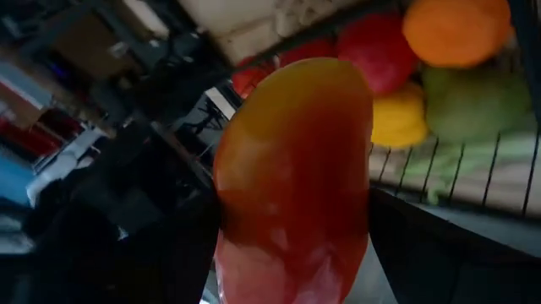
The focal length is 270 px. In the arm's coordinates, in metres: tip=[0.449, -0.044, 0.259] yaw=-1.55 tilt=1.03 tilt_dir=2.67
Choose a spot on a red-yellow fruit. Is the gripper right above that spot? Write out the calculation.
Red-yellow fruit: at (295, 169)
Spot straight below the gripper: (297, 202)
Error right in the image: about -0.005 m
Error up in the image: about 0.028 m
Image right, in the arm's axes = (cos(yaw), sin(yaw)) = (cos(-1.55), sin(-1.55)) = (0.021, -1.000)
Image up, in the arm's axes = (-sin(yaw), cos(yaw)) = (1.000, 0.021)
Move = error right * image right + error up * image up = -0.005 * (0.021, -1.000) + 0.028 * (1.000, 0.021) = (0.028, 0.006) m
Goal = tip + move = (0.449, -0.044) + (0.028, 0.006) = (0.477, -0.038) m
Distance to move = sqrt(0.028^2 + 0.006^2) = 0.029 m
Lined up (within 0.02 m)? 0.029 >= 0.02, so no
